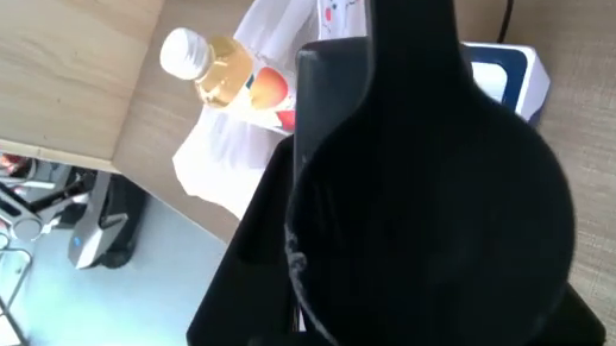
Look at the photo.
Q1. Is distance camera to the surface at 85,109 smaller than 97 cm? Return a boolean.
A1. true

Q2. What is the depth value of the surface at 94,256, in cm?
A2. 175.7

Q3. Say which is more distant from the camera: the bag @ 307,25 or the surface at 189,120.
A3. surface at 189,120

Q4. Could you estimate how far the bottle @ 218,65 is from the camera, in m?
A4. 0.345

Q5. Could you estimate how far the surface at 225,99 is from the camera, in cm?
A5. 35.6

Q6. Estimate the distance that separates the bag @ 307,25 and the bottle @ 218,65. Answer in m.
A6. 0.170

